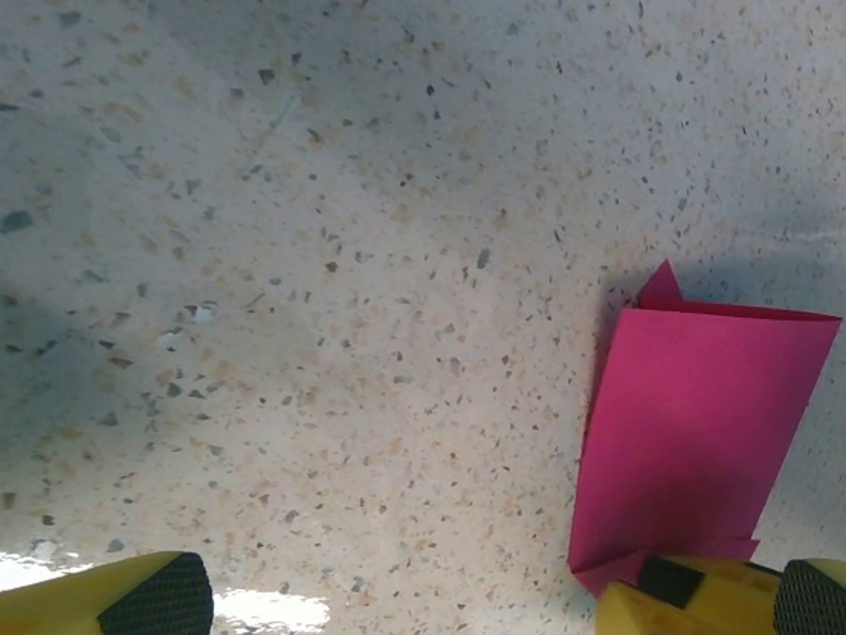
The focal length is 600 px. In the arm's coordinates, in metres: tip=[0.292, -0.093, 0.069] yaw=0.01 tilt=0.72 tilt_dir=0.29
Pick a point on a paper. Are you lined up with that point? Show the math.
Paper: pixel (706, 385)
Spot straight below the gripper: (325, 456)
Error right in the picture ≈ 0.130 m
Error up in the picture ≈ -0.005 m (as if seen from straight overhead; perspective puts the point's pixel above the landing spot)
Picture right, in the arm's axes = (cos(yaw), sin(yaw)) = (cos(0.01), sin(0.01)) = (1.000, 0.010)
Picture up, in the arm's axes = (-sin(yaw), cos(yaw)) = (-0.010, 1.000)
Move = error right · picture right + error up · picture up = 0.130 · (1.000, 0.010) + (-0.005) · (-0.010, 1.000) = (0.130, -0.004) m
New position = tip + move = (0.292, -0.093) + (0.130, -0.004) = (0.422, -0.097) m
Distance to move = √(0.130² + (-0.004)²) = 0.130 m
Lined up (within 0.02 m)? 0.130 ≥ 0.02, so no
